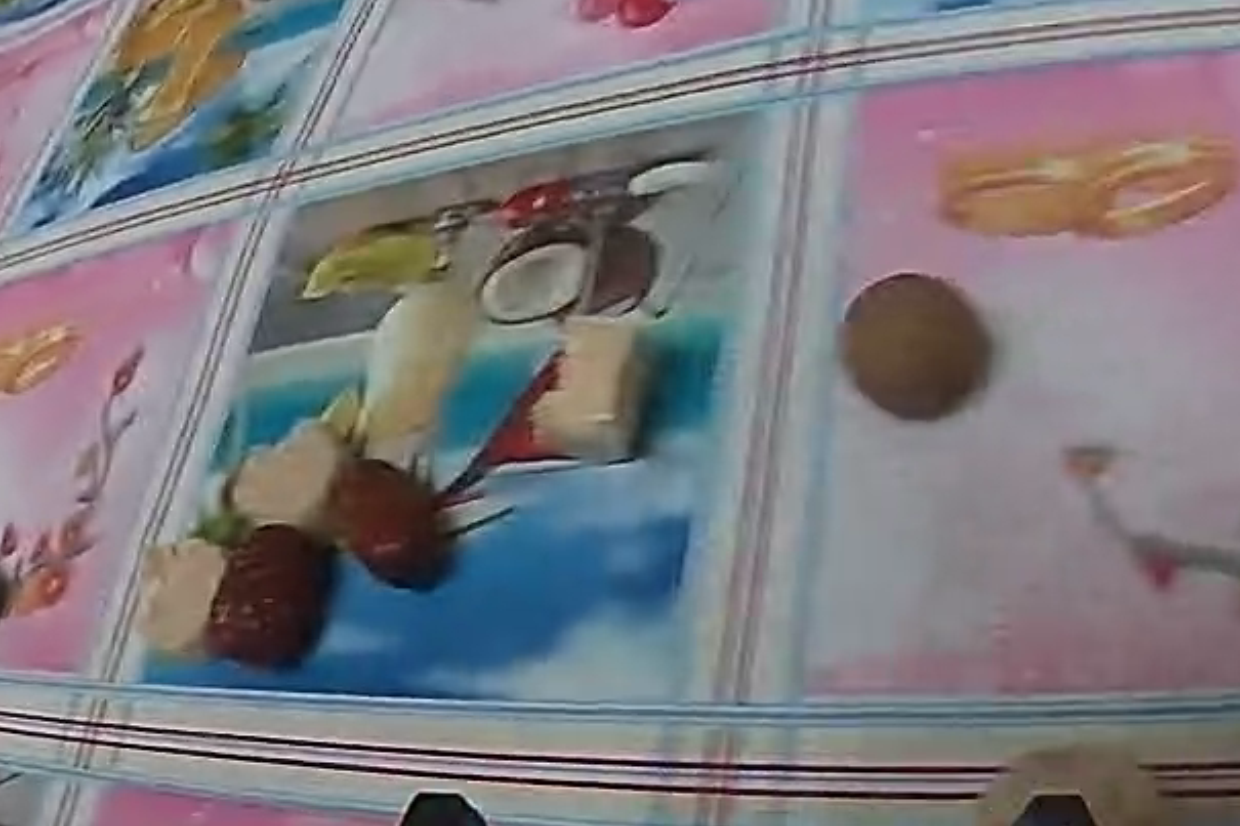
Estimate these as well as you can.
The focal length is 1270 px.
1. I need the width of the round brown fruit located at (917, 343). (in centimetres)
2.5 cm.
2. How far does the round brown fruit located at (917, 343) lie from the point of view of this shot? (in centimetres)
19.5 cm.
